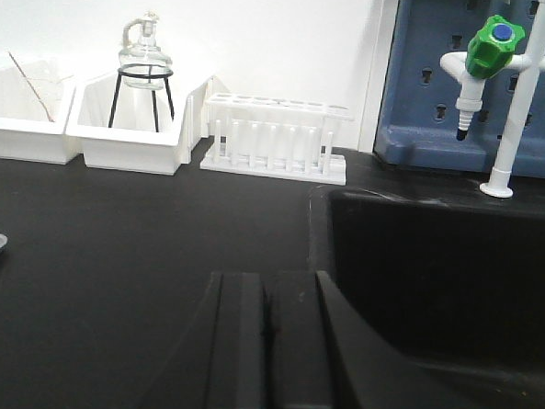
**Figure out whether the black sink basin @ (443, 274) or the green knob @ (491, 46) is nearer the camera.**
The green knob.

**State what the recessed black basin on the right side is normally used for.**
Washing things and draining liquids

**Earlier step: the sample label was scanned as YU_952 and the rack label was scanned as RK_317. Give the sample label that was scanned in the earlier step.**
YU_952

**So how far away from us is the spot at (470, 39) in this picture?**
28.4 inches.

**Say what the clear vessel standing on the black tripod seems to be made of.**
It seems to be made of clear glass.

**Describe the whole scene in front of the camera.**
A black countertop with a recessed black basin on the right fills most of the view, and dark gripper fingers reach in from the bottom. Along the back are white bins, a clear vessel on a black tripod and a white rack. At the right, a white fixture with a green knob stands in front of a blue pegboard.

